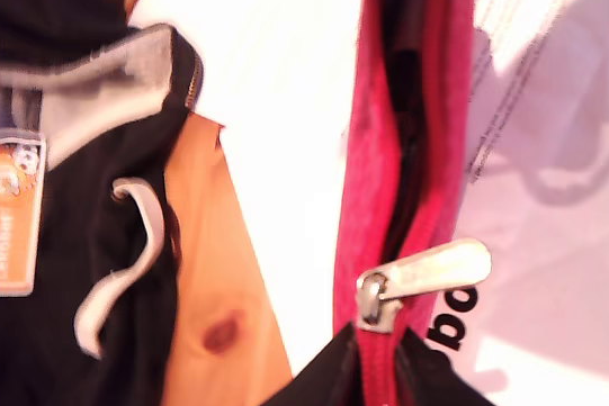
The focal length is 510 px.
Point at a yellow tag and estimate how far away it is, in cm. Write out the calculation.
Position in the image: (18, 151)
Endpoints: (18, 129), (18, 295)
Apparent size = 295 - 129 = 166 px
Physical size: about 10.8 cm
Depth = focal length * physical size / apparent size = 510 * 10.8 / 166 = 33.2 cm
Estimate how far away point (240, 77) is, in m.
0.312
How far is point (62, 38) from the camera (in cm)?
31.1
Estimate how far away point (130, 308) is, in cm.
27.8
